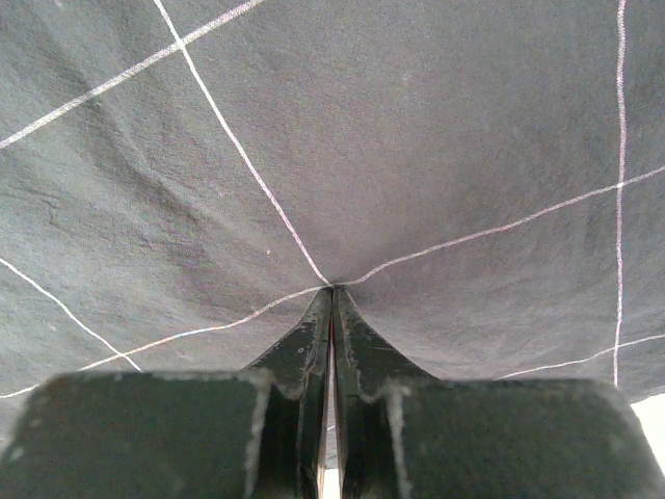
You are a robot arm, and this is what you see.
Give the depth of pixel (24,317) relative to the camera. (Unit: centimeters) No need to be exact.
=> 15 centimeters from the camera.
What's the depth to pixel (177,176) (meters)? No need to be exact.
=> It's 0.12 meters away.
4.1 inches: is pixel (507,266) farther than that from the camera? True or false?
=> true
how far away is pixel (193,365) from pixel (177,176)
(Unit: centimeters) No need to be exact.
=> My estimate is 9 centimeters.
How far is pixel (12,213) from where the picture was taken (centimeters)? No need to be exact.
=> Maybe 12 centimeters.
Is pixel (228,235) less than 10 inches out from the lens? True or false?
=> true
